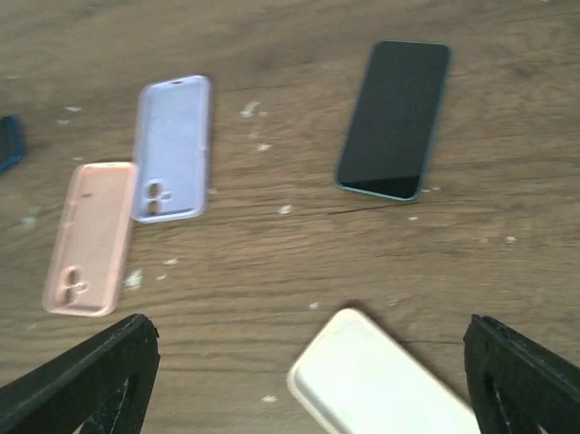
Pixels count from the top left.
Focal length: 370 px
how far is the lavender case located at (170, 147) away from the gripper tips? About 0.326 m.
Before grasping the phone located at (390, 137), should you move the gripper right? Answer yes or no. Yes.
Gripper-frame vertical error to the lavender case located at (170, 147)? 0.036 m down.
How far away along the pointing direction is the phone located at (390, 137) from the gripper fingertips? About 0.235 m.
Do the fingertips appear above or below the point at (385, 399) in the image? Above.
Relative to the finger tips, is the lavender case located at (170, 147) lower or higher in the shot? Higher.
